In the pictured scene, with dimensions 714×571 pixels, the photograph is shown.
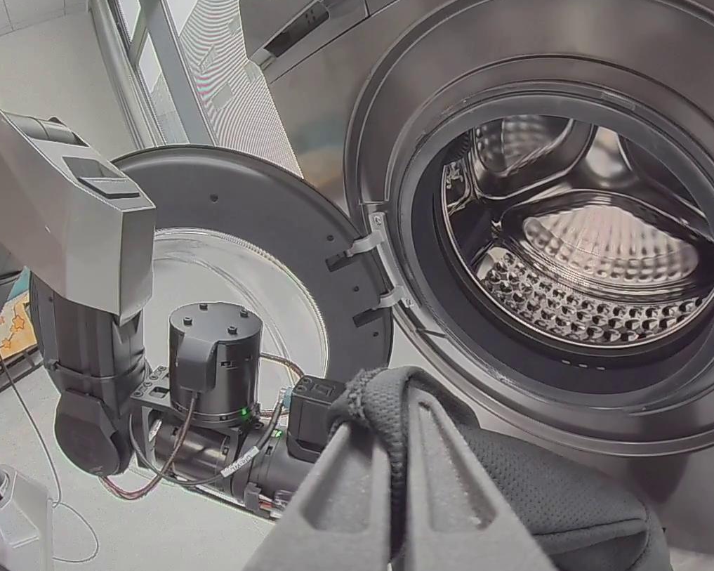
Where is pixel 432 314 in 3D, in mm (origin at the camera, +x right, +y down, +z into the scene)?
(89, 36, 436)

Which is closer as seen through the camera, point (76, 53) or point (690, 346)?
point (690, 346)

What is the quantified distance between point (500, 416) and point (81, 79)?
4.378 meters

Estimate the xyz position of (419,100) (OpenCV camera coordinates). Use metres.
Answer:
(0.051, -0.152, 0.274)

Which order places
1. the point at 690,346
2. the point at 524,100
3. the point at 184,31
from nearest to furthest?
the point at 524,100, the point at 690,346, the point at 184,31

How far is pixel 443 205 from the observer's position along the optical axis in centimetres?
42.3

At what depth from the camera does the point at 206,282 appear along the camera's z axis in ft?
1.283

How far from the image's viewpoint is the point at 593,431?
349 millimetres

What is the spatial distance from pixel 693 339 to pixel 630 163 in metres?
0.271

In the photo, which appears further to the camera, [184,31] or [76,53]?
[76,53]

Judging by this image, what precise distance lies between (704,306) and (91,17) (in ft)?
15.740

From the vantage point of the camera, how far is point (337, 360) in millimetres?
452

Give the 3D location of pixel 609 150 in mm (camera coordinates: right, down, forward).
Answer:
(350, -172, 411)

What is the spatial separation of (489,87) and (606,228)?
1.313ft

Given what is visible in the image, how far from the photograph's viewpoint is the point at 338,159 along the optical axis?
0.391 metres

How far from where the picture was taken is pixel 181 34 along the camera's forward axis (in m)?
1.982

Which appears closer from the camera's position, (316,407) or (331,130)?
(316,407)

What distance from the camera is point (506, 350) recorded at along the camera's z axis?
418 millimetres

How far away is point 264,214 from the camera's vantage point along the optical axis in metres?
0.373

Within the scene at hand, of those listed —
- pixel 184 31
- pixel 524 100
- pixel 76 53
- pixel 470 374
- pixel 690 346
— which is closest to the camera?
pixel 524 100

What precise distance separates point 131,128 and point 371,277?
3.915 m

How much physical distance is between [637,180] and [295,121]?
0.471 m

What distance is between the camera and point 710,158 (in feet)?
0.479
